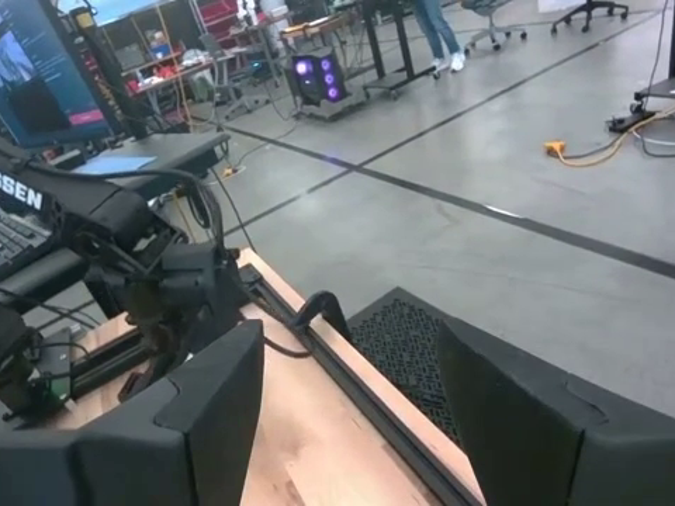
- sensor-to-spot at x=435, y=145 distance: 3.39 m
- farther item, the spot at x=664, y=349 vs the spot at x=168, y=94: the spot at x=168, y=94
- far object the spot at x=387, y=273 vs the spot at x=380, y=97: the spot at x=380, y=97
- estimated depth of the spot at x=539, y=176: 2.59 m
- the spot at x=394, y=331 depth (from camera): 0.99 m
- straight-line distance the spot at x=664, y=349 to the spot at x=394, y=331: 1.01 m
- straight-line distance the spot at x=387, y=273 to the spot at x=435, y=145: 1.56 m
